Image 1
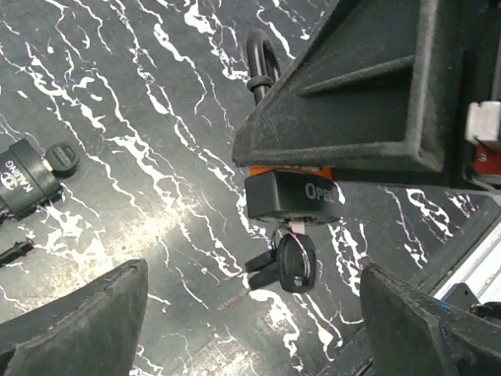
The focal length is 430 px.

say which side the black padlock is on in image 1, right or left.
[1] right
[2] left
[2] left
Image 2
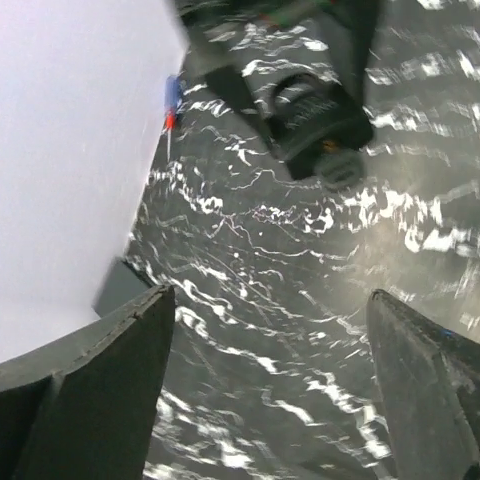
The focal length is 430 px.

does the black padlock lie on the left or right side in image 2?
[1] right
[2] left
[1] right
